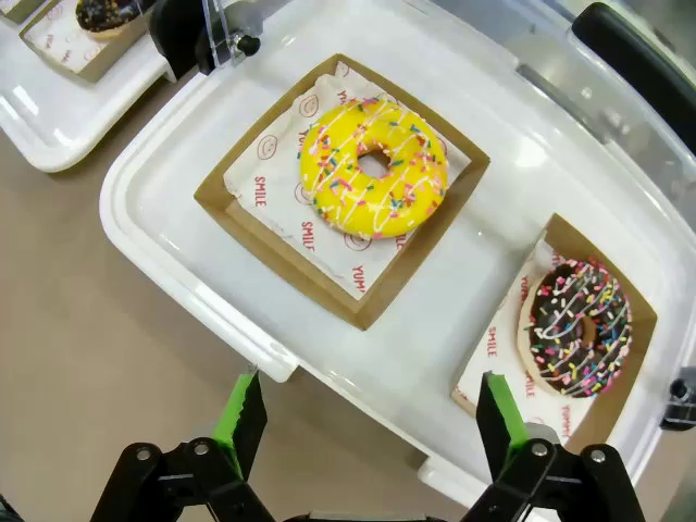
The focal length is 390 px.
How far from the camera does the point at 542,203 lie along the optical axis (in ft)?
0.898

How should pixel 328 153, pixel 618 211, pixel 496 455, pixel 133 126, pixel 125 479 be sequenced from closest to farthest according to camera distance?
pixel 125 479
pixel 496 455
pixel 328 153
pixel 133 126
pixel 618 211

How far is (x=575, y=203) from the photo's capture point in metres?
0.278

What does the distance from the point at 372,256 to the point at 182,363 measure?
0.143 metres

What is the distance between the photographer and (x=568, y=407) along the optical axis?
9.69 inches

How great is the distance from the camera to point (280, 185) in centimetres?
25.3

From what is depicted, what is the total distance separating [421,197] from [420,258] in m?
0.036

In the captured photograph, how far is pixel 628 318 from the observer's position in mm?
229

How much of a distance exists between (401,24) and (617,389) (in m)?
0.341

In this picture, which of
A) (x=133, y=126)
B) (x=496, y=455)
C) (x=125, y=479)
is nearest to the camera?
(x=125, y=479)

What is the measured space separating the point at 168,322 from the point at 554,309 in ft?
0.811

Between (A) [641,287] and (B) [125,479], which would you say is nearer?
(B) [125,479]

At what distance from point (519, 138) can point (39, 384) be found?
0.417 meters

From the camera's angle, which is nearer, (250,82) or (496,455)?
(496,455)

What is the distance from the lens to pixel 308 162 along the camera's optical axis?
0.228 m

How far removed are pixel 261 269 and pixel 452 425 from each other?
16.0cm

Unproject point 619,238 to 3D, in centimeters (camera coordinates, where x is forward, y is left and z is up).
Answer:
(27.7, -22.9, 2.7)

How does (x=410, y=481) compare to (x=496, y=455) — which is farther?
(x=410, y=481)

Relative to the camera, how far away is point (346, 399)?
0.242 metres

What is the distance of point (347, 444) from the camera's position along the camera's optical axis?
0.779 feet

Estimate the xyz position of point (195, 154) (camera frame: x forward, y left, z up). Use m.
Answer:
(0.247, 0.105, 0.079)

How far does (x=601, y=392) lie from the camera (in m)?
0.243

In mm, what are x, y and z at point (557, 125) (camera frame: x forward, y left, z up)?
(290, -179, 125)
